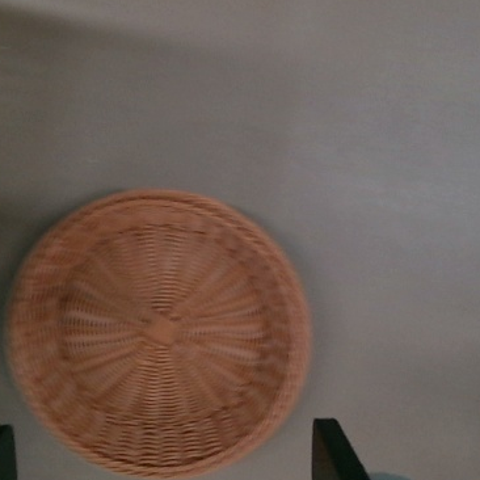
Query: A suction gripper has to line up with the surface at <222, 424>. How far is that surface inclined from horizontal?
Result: 46 degrees
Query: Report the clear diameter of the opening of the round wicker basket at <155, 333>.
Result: 27.3 centimeters
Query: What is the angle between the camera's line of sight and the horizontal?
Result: 83 degrees
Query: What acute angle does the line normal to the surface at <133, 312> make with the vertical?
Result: 1 degree
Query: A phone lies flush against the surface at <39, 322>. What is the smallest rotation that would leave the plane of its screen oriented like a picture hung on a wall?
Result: 36 degrees
